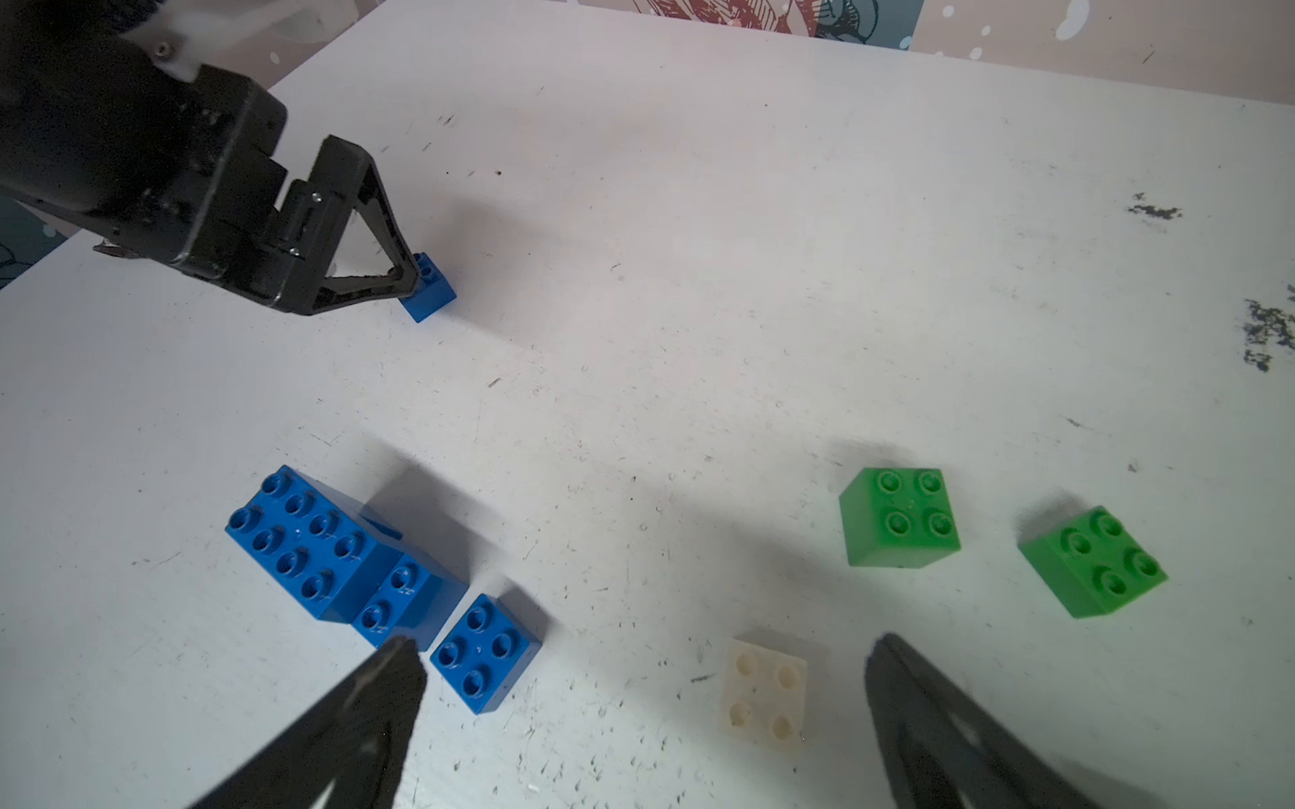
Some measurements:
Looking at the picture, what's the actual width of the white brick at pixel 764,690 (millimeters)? 32 mm
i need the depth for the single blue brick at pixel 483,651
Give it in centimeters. 19.3 cm
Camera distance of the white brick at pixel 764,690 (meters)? 0.176 m
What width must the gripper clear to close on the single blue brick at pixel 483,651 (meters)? 0.035 m
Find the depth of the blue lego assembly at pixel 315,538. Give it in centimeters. 18.4 cm
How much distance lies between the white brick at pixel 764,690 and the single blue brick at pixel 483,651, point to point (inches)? 4.6 in
